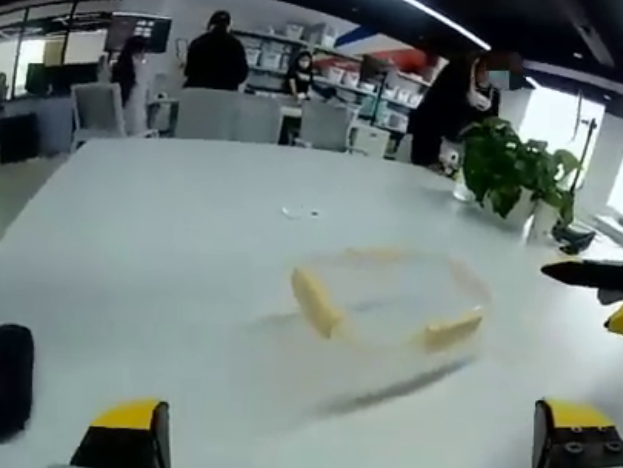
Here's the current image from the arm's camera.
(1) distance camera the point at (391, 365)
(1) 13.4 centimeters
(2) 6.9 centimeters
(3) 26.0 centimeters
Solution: (3)
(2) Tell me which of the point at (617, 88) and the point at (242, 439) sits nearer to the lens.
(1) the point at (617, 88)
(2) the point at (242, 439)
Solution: (2)
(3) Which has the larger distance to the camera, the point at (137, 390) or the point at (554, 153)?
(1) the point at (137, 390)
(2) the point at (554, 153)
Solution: (2)
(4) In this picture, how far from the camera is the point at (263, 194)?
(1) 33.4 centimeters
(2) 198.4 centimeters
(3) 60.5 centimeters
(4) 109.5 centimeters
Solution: (3)
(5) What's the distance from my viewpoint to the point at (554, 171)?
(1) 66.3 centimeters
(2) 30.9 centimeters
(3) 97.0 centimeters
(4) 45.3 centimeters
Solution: (1)
